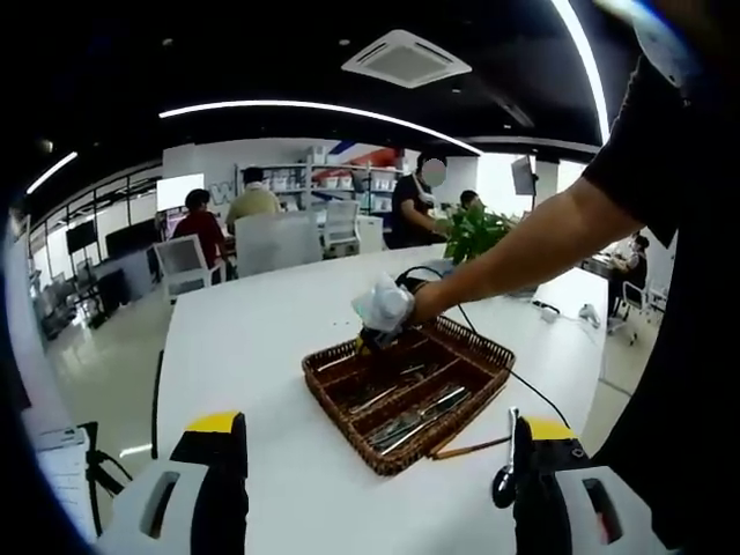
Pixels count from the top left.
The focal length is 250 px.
> Does the gap between the lens and point (x=258, y=152) exceed 300 centimetres? True or false?
true
> How far away from the viewer does point (x=323, y=140) sit? Round it.
463 centimetres
> Point (x=258, y=152) and point (x=186, y=229): distance? Round it.
375 centimetres
> dist point (x=316, y=343) to point (x=323, y=140)? Round it.
571 centimetres
